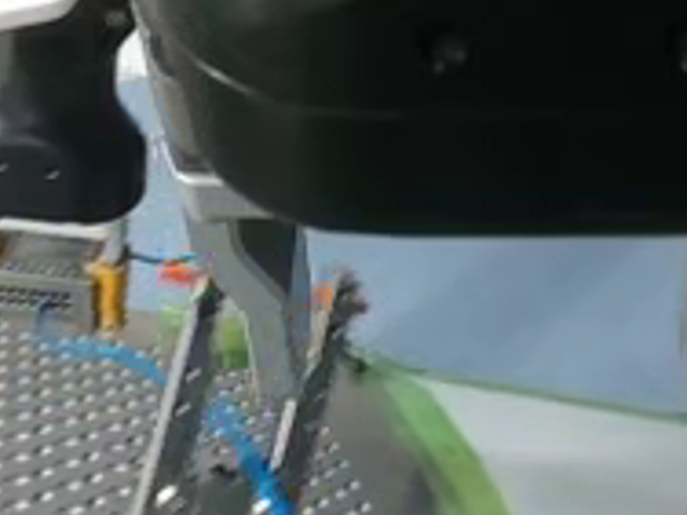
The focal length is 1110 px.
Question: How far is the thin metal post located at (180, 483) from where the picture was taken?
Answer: 215 millimeters

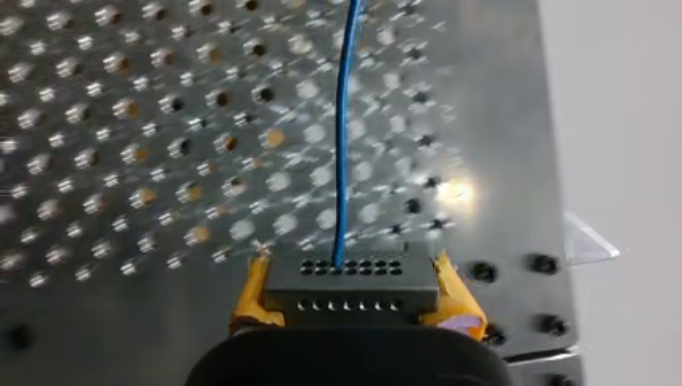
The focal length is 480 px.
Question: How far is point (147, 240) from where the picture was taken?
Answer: 216 millimeters

